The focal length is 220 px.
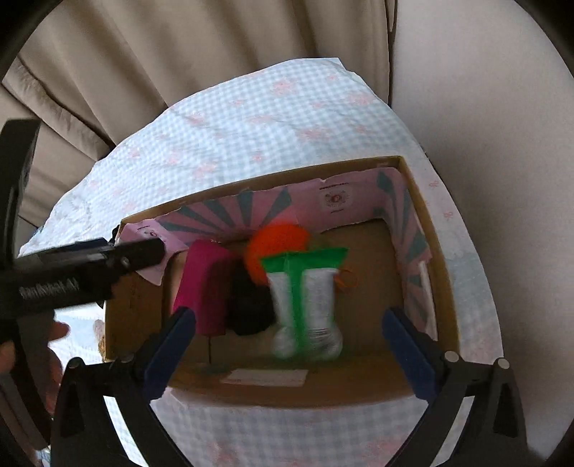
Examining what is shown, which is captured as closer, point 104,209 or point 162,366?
point 162,366

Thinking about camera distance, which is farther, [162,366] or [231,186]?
[231,186]

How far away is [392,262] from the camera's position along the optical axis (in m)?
0.209

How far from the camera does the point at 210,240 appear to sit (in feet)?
0.808

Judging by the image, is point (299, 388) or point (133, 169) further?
point (133, 169)

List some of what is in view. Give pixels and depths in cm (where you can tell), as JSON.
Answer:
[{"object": "green wipes pack", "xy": [305, 309], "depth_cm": 16.6}, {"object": "orange ball", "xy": [276, 248]}]

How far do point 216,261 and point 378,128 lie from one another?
30.4cm

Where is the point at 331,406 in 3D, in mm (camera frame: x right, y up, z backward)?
(25, -93, -99)

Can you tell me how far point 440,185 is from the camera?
0.791ft

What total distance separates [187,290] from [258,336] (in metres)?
0.088

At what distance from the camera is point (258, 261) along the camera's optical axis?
20.1cm

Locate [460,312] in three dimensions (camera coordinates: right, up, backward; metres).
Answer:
(0.189, -0.075, -0.177)

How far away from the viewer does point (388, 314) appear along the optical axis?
0.096 meters

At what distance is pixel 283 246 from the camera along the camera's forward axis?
0.652 feet

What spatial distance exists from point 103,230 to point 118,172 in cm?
16.7

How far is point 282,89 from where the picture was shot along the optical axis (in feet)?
1.190

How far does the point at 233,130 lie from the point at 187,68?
15.03 inches

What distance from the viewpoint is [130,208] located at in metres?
0.367
